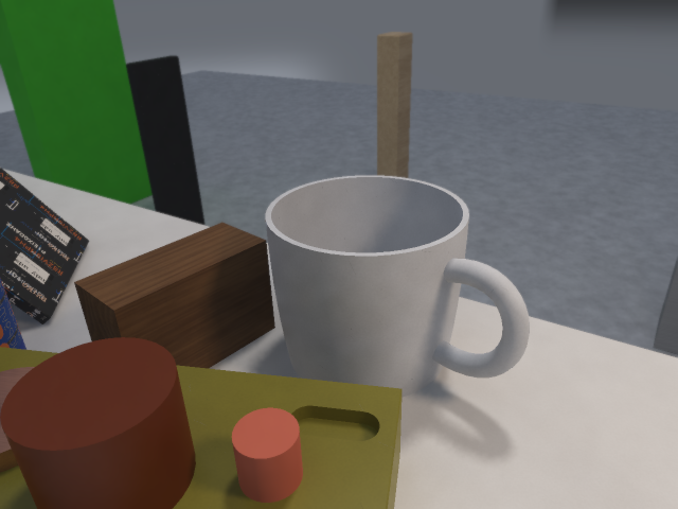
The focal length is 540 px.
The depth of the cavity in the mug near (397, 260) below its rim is 7.2 centimeters.
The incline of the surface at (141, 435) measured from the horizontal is 90 degrees.
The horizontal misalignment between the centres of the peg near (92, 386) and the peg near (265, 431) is 4.6 centimeters.
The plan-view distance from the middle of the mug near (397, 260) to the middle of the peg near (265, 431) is 11.1 centimeters.
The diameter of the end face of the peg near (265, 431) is 1.9 centimeters.
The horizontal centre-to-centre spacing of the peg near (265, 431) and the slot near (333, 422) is 2.8 centimeters.
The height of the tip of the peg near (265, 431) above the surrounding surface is 1.8 centimeters.
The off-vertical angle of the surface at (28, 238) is 35 degrees.
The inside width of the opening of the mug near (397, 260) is 8.3 centimeters.
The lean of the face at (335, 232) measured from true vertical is 3 degrees.
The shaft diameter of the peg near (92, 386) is 4.5 centimeters.
